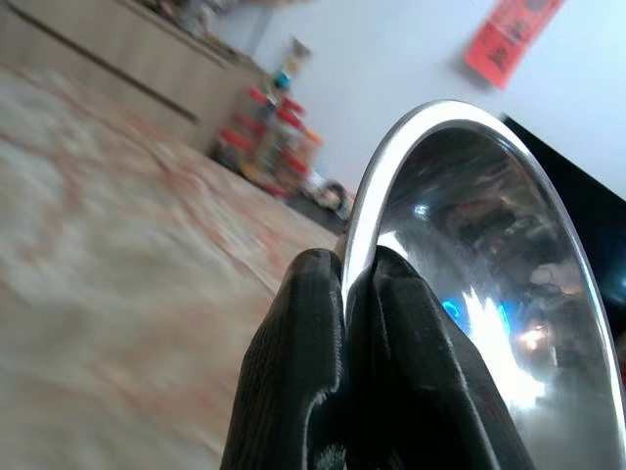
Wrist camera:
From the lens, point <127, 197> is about 50 cm away.
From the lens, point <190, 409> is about 29 cm away.
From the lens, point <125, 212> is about 47 cm away.
